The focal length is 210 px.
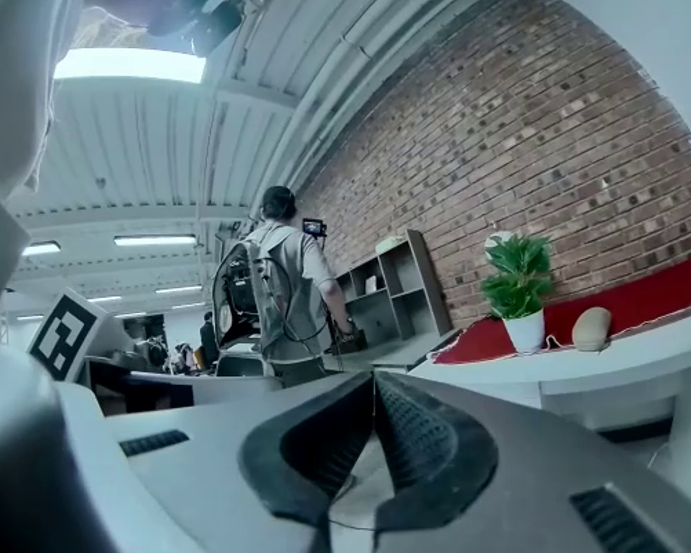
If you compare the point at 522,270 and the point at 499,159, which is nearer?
the point at 522,270

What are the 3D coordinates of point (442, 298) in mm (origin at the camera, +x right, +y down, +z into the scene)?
(534, 127, 1077)

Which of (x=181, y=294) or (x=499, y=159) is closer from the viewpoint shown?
(x=499, y=159)

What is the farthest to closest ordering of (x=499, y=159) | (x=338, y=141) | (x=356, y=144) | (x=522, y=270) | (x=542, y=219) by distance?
1. (x=338, y=141)
2. (x=356, y=144)
3. (x=499, y=159)
4. (x=542, y=219)
5. (x=522, y=270)

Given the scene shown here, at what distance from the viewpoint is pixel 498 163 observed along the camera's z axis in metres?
0.75

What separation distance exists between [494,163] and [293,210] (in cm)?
106.3

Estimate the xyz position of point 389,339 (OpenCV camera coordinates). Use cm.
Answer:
(28.9, 42.7, 134.3)

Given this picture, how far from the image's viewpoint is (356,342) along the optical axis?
1306 millimetres

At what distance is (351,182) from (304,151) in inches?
25.97

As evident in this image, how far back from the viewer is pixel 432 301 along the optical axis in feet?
3.35

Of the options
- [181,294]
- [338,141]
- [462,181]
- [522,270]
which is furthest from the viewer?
[181,294]

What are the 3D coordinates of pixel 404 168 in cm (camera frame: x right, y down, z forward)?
(36.6, -68.9, 119.5)

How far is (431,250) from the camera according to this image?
3.671ft

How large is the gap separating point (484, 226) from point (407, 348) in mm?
713

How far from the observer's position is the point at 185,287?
374.6cm

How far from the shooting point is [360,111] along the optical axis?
1462 mm

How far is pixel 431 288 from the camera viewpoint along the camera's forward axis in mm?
1048

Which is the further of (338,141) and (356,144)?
(338,141)

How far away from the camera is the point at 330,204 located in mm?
1906

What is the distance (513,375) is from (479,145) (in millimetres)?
1042

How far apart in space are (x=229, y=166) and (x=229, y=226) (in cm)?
148.6

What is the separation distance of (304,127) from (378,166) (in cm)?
93.5

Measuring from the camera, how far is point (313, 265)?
909 millimetres
